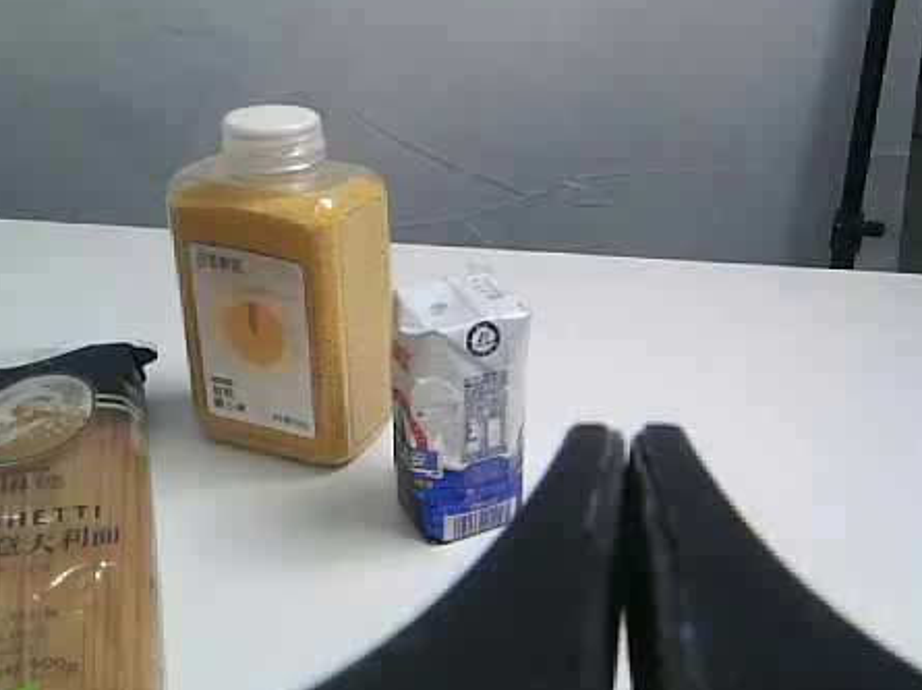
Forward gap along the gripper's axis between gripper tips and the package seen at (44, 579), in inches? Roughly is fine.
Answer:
Something like 8 in.
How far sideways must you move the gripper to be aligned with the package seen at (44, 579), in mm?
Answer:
Probably 199 mm to the left.
